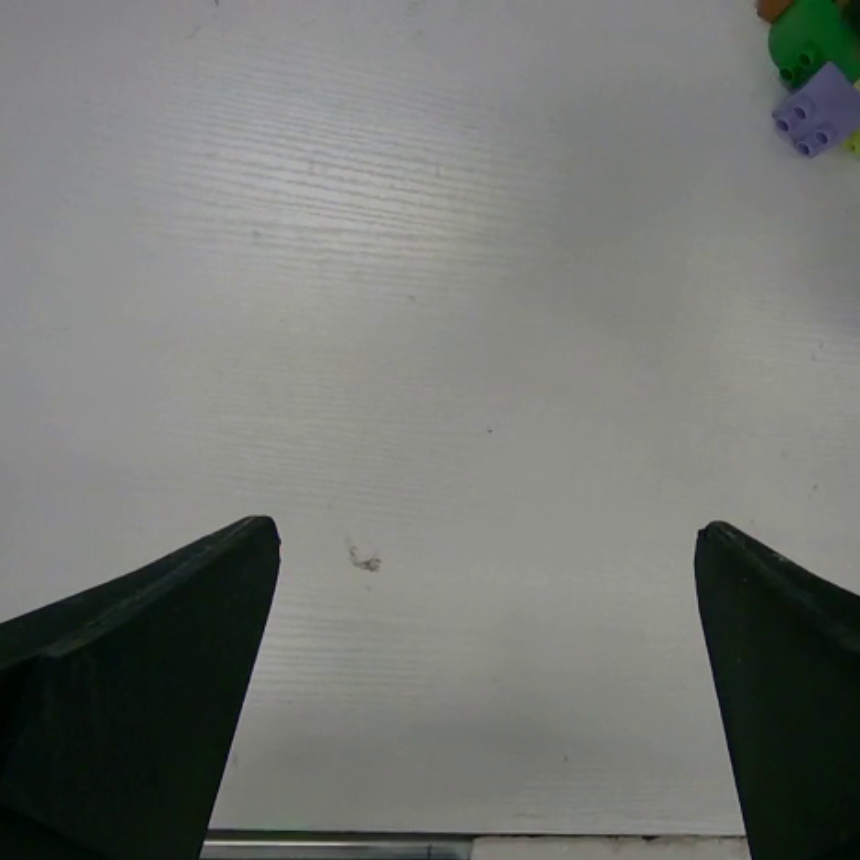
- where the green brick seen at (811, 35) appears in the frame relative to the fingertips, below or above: above
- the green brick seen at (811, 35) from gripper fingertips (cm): 31
